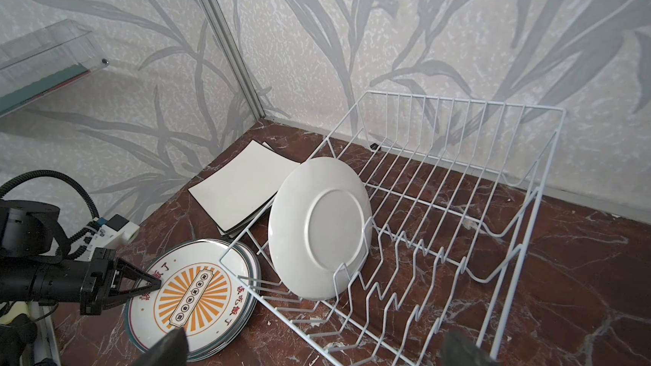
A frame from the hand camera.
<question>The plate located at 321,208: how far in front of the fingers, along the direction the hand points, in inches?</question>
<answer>I'd say 9.6 in.</answer>
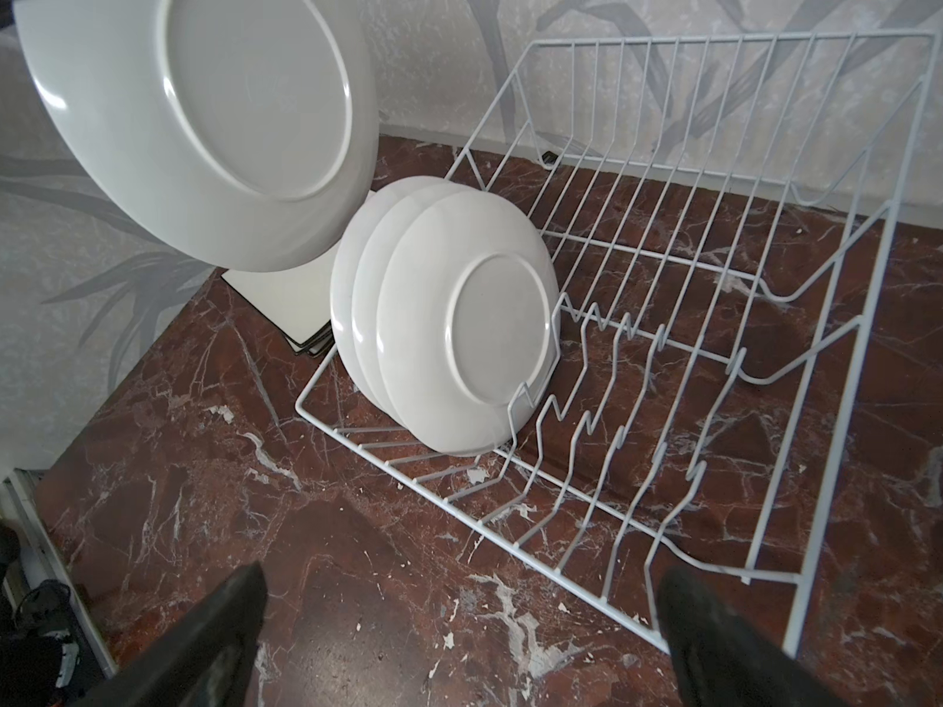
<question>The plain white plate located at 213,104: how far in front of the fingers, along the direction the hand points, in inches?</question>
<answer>I'd say 7.2 in.</answer>
